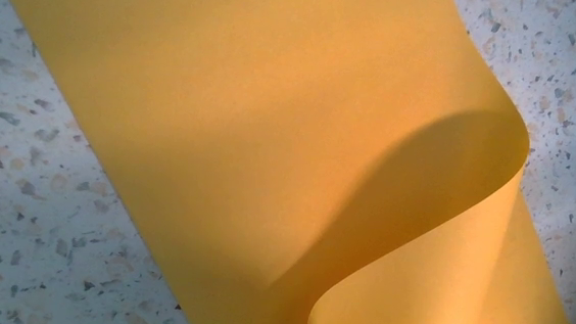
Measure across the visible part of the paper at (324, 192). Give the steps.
Actual span: about 10.2 cm
Endpoints: (168, 279), (504, 92)
Span in pixels = sqrt((504 - 168)^2 + (279 - 92)^2) = 385 px
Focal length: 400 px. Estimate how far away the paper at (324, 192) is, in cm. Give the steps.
Depth = focal length * actual span / span in pixels = 400 * 10.2 / 385 = 10.6 cm
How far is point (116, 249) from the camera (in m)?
0.089
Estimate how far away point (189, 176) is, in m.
0.091
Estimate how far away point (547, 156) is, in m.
0.117
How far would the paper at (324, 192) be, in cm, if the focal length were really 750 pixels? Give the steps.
Depth = focal length * actual span / span in pixels = 750 * 10.2 / 385 = 19.9 cm
